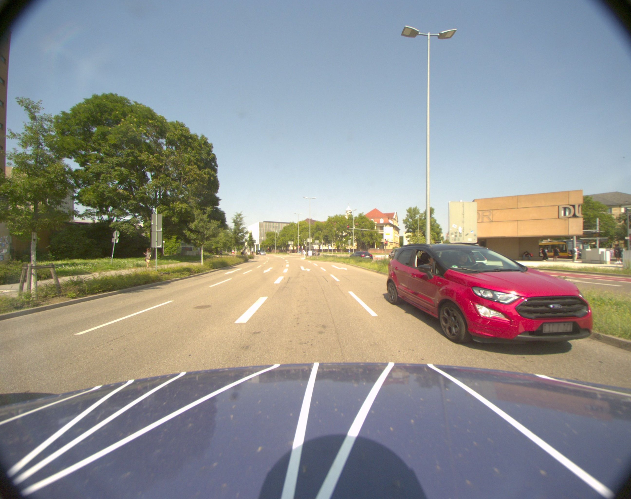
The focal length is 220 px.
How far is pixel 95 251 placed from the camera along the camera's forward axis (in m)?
27.3

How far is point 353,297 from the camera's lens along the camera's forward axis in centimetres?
758

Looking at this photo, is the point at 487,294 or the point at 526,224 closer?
the point at 487,294

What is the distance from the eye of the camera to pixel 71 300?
24.2 feet

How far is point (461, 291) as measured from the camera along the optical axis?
11.3ft

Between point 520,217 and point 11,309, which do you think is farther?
point 520,217

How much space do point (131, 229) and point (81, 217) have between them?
17609 mm

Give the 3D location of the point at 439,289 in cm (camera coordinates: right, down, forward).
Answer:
(214, 66, 385)

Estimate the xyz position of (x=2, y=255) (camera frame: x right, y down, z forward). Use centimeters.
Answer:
(-1471, 15, 1037)

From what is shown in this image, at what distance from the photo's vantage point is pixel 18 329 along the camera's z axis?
5.25 m

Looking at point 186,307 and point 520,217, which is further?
point 520,217

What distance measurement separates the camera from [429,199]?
10.8 m

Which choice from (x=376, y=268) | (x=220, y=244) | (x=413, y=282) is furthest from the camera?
(x=220, y=244)

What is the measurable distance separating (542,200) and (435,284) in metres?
31.0

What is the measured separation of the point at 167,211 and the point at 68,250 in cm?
1356

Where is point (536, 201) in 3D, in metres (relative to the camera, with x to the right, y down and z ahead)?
(24.35, -5.56, 24.52)

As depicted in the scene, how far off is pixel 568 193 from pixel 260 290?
108ft

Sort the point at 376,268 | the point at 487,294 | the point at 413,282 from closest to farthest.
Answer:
the point at 487,294 < the point at 413,282 < the point at 376,268

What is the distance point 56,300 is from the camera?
7.23m

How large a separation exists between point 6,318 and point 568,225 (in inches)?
1544

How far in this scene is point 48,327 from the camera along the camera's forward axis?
5.30 metres

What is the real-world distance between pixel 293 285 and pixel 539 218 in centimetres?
2963

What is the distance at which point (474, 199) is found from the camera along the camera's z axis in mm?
27158
